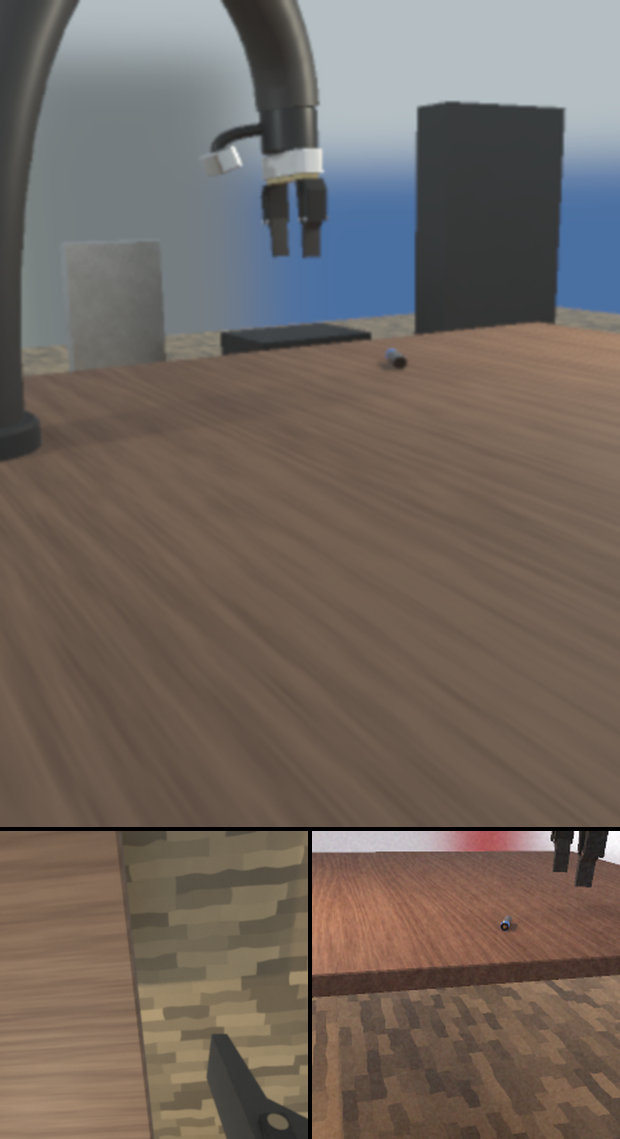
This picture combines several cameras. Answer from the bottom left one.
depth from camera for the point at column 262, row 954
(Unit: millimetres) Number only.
878
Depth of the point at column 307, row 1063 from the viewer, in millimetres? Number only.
1051
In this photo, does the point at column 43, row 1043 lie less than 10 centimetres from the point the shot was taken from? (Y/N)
N
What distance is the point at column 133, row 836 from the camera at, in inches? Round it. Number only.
29
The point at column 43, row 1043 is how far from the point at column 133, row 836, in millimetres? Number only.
635
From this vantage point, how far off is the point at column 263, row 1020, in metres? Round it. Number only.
0.97
